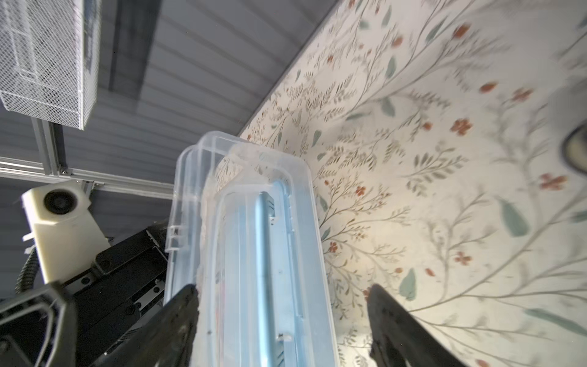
* **range to the spot at column 150, row 266:** 203 millimeters
* **distance camera to the spot at column 98, row 133:** 626 millimeters
* **the spot at column 419, row 119 → the spot at column 56, row 78 length:** 567 millimeters
